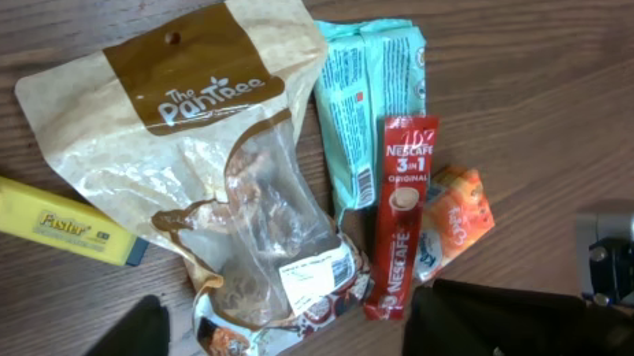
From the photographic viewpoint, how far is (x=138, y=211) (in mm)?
218

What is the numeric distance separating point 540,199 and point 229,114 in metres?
0.313

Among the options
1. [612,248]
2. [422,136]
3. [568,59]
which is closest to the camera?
[612,248]

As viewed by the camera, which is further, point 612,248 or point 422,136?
point 422,136

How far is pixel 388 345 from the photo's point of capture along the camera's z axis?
0.360 m

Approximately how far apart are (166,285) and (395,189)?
15.2 cm

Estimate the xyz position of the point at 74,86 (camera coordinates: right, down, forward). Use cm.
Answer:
(-11.7, -4.4, 20.2)

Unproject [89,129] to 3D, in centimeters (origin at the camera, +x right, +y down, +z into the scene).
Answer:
(-10.4, -2.2, 19.3)

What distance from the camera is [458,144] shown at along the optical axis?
348 millimetres

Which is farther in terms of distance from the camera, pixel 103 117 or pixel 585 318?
pixel 585 318

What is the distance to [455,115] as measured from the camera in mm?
341

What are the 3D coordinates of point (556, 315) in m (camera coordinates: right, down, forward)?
(0.117, 0.068, 0.234)

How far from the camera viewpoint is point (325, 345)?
32.9 centimetres

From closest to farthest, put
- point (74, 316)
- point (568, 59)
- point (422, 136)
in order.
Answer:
point (74, 316)
point (422, 136)
point (568, 59)

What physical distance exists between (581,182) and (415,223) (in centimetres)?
22.5

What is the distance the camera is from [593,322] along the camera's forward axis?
0.222m

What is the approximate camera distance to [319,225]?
0.879ft

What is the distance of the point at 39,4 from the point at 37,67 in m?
0.030

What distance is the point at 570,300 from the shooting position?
242 millimetres

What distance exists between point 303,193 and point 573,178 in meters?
0.293

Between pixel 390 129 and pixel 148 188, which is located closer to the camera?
pixel 148 188

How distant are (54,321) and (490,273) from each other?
0.338m

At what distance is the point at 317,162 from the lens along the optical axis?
0.952 feet
